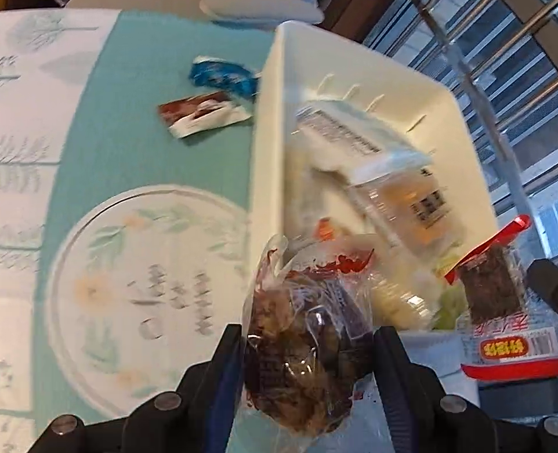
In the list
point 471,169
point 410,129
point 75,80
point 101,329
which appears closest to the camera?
point 101,329

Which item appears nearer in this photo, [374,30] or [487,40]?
[374,30]

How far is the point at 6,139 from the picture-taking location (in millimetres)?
263

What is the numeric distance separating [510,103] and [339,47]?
1.340m

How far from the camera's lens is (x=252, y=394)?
10.4 cm

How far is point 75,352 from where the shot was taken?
8.74 inches

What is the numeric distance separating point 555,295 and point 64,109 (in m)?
0.414

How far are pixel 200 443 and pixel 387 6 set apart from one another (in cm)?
95.1

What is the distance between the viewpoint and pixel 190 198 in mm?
310

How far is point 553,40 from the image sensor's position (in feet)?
1.243

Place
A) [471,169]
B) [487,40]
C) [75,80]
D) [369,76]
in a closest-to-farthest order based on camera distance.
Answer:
[75,80]
[471,169]
[369,76]
[487,40]

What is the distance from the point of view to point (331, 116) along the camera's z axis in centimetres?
36.3

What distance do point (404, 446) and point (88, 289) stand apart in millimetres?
251

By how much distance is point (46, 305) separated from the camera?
0.744ft

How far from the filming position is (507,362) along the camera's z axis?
14.9cm

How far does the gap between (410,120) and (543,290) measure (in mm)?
375

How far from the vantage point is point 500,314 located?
0.157m

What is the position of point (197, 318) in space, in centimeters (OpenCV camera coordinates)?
(-6.4, 7.1, 26.8)

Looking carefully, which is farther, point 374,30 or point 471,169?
point 374,30

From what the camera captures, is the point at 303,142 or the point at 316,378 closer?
the point at 316,378

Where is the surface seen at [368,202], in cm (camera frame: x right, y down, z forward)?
(7.9, -2.2, 31.3)

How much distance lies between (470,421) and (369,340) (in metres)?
0.046

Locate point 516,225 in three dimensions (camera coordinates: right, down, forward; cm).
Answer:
(12.0, -0.2, 15.3)
